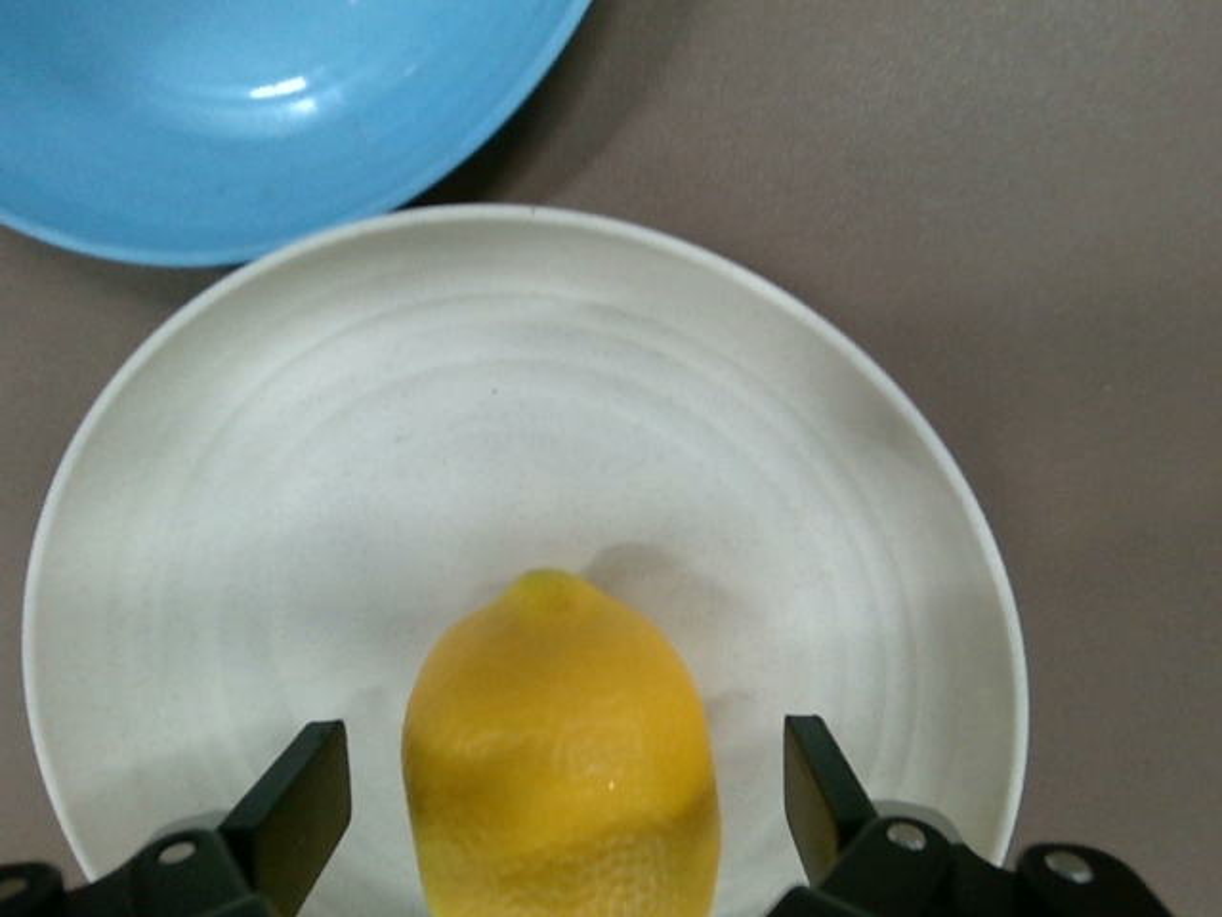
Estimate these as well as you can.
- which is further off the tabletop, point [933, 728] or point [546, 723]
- Point [546, 723]
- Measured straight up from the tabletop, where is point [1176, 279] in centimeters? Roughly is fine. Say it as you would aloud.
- Zero centimetres
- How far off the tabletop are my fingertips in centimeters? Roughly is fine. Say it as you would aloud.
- Three centimetres
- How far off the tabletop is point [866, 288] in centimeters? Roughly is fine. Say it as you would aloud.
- Zero centimetres
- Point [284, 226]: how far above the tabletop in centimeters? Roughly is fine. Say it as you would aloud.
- Two centimetres
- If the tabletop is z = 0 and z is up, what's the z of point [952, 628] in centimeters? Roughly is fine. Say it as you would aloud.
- Three centimetres
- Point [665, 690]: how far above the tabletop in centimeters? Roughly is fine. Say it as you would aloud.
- Four centimetres
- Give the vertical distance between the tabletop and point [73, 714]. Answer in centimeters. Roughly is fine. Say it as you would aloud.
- Four centimetres
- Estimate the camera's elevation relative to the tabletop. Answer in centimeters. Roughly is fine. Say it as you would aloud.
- Seventeen centimetres
